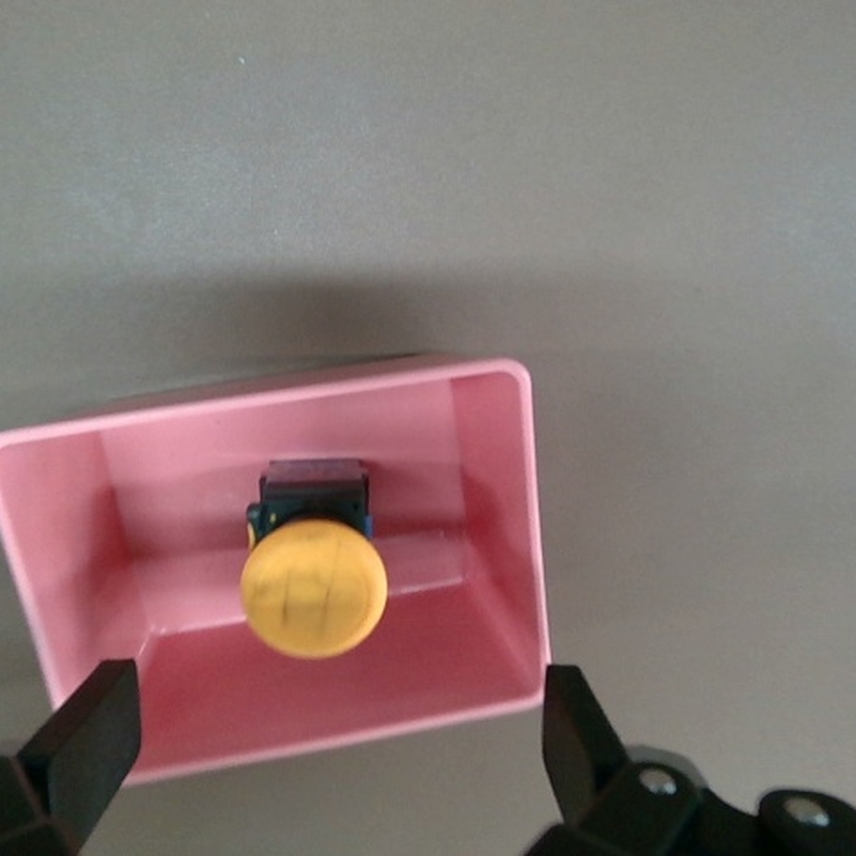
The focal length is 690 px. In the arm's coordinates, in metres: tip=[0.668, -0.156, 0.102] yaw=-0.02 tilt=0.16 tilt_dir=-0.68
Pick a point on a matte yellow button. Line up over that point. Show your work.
Matte yellow button: pixel (314, 584)
Where the gripper would land: (342, 638)
Gap right in the picture ~ -0.006 m
Gap up in the picture ~ 0.017 m
Picture right, in the arm's axes = (cos(yaw), sin(yaw)) = (cos(-0.02), sin(-0.02)) = (1.000, -0.020)
Picture up, in the arm's axes = (-sin(yaw), cos(yaw)) = (0.020, 1.000)
Move = gap right * picture right + gap up * picture up = -0.006 * (1.000, -0.020) + 0.017 * (0.020, 1.000) = (-0.006, 0.017) m
New position = tip + move = (0.668, -0.156) + (-0.006, 0.017) = (0.662, -0.139) m
Length of the move = sqrt((-0.006)**2 + 0.017**2) = 0.018 m
Lined up to begin with (within 0.02 m)? 0.018 < 0.02, so yes
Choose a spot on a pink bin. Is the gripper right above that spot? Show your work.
Pink bin: pixel (116, 507)
Where the gripper would land: (342, 638)
Gap right in the picture ~ -0.075 m
Gap up in the picture ~ 0.014 m
Picture right, in the arm's axes = (cos(yaw), sin(yaw)) = (cos(-0.02), sin(-0.02)) = (1.000, -0.020)
Picture up, in the arm's axes = (-sin(yaw), cos(yaw)) = (0.020, 1.000)
Move = gap right * picture right + gap up * picture up = -0.075 * (1.000, -0.020) + 0.014 * (0.020, 1.000) = (-0.075, 0.015) m
New position = tip + move = (0.668, -0.156) + (-0.075, 0.015) = (0.593, -0.141) m
Length of the move = sqrt((-0.075)**2 + 0.015**2) = 0.076 m
Lined up (within 0.02 m)? 0.076 >= 0.02, so no
